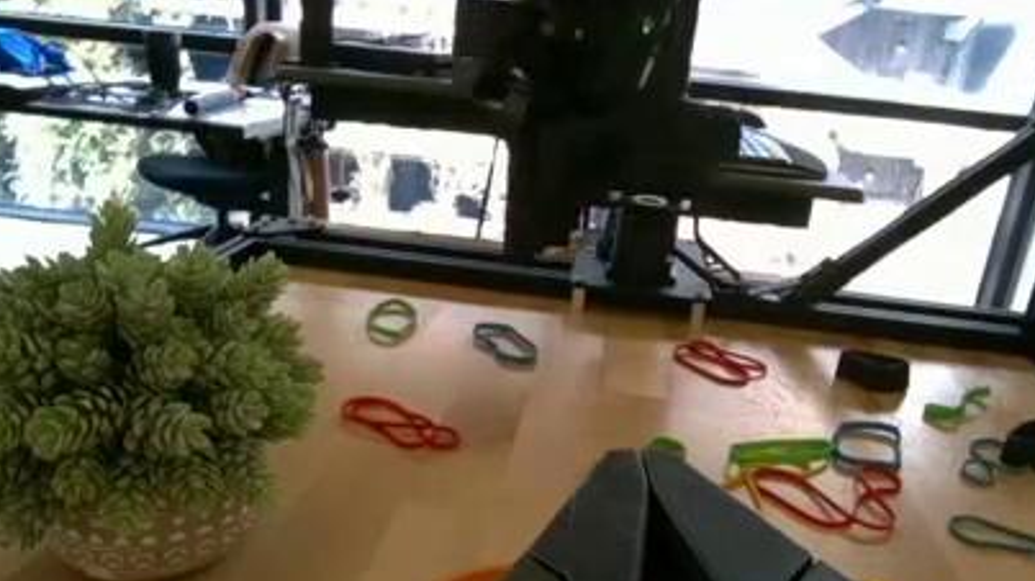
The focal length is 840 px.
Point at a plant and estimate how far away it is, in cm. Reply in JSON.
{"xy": [127, 376], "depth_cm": 29.8}
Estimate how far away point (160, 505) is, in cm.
30.3
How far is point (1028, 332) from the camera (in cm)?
72.5
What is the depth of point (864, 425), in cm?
56.3
